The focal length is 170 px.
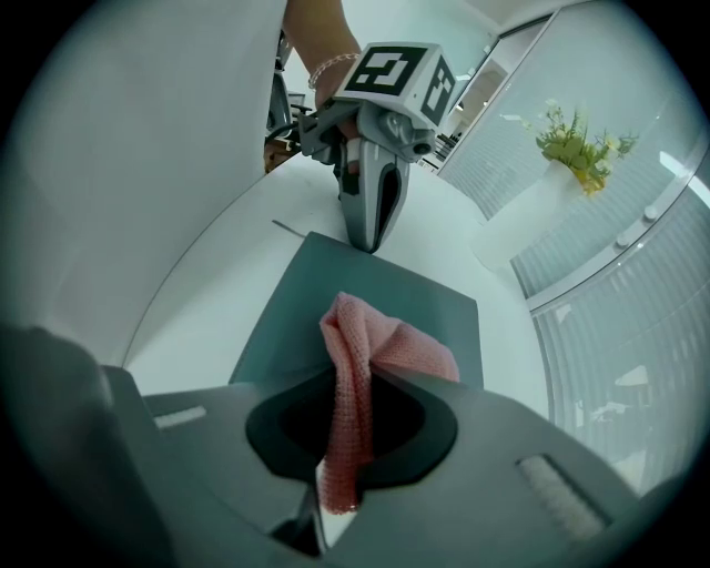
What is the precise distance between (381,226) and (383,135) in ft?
0.286

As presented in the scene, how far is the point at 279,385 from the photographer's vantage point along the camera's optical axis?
0.204 feet

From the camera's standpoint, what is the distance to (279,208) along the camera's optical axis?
0.183 meters

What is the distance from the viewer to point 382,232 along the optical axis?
17.3 cm

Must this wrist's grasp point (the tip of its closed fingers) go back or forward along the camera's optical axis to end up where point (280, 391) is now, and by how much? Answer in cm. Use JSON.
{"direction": "back", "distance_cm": 4.8}

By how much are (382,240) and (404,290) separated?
5.9 cm

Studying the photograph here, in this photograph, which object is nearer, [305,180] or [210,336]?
[210,336]

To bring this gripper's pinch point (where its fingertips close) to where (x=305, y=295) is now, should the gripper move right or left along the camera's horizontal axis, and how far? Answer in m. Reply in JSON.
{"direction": "left", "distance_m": 0.033}

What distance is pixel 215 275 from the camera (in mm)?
118

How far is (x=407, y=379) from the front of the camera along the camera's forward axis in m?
0.076

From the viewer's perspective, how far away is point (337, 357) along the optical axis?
93mm

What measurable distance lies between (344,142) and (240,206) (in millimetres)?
137

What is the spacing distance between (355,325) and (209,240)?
163 mm

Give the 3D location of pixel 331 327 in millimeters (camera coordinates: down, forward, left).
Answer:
(31, 102, 16)

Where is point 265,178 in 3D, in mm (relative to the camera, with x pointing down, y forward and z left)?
(-148, 206, 133)

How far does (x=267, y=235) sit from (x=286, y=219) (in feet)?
0.109

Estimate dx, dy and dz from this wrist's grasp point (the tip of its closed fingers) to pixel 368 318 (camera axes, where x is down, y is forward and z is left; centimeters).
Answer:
(-2.6, 0.1, -1.5)

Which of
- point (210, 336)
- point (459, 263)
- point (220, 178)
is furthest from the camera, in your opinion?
point (459, 263)

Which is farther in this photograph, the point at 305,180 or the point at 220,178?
the point at 305,180

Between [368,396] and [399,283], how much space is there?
0.114 metres

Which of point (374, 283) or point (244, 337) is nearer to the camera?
point (244, 337)

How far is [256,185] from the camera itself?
192 mm

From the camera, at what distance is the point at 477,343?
160 mm

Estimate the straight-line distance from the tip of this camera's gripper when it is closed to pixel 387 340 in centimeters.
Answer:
3.2

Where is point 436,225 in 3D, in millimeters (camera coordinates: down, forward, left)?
(-103, 297, -155)

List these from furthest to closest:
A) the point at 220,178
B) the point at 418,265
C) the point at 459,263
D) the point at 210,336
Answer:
the point at 459,263 → the point at 418,265 → the point at 220,178 → the point at 210,336

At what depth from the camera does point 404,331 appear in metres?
0.118
